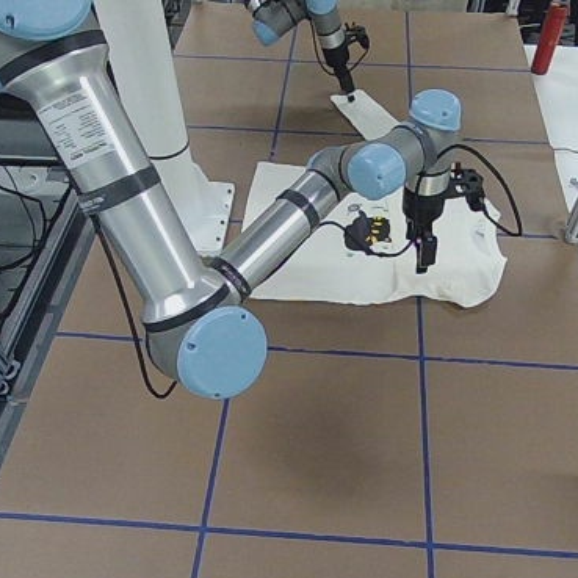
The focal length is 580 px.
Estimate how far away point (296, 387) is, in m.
1.187
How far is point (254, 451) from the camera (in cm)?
110.4
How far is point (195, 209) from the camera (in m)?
1.429
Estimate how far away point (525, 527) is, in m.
1.025
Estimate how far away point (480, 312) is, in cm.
131.0
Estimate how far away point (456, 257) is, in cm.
139.8
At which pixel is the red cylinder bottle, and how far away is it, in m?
(555, 24), 1.963 m
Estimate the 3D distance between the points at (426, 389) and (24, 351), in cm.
174.1
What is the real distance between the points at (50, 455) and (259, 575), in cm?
46.6
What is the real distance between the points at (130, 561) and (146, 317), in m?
0.500
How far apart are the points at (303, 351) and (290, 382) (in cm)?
8.7
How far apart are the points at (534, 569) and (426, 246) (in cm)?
58.2
